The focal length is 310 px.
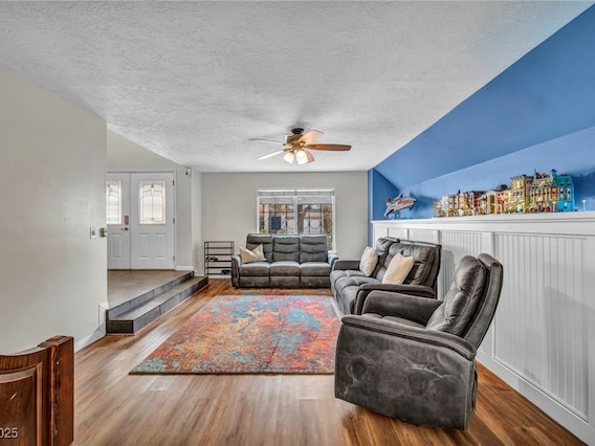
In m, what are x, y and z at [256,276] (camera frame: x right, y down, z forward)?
(-0.76, 0.99, 5.74)

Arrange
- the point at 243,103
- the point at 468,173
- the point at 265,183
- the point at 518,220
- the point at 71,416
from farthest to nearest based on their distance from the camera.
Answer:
the point at 265,183 → the point at 468,173 → the point at 243,103 → the point at 518,220 → the point at 71,416

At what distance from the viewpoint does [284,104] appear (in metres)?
2.94

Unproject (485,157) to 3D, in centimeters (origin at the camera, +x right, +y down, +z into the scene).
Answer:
(203, -70, 340)

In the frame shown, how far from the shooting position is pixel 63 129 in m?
2.81

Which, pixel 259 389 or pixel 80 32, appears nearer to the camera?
pixel 80 32

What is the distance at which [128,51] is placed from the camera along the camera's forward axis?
6.69 feet

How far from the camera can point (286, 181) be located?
6.96 m

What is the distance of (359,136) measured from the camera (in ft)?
13.5

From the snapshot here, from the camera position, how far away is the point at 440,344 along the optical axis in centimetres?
174

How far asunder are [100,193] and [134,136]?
1.02 metres

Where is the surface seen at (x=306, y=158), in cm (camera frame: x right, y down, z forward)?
(11, -79, 385)

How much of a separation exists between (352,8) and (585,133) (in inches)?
72.9

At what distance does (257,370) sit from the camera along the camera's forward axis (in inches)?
101

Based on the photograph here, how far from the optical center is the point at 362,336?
1.92 metres

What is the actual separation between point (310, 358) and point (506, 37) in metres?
2.73

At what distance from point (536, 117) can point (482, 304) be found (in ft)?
5.55

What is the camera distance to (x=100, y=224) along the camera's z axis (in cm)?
333

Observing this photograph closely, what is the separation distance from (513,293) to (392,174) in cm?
397

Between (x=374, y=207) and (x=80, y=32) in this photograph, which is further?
(x=374, y=207)

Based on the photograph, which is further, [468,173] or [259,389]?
[468,173]

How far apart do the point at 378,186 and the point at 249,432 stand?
5486mm

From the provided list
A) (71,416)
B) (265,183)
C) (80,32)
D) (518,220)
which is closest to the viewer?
(71,416)
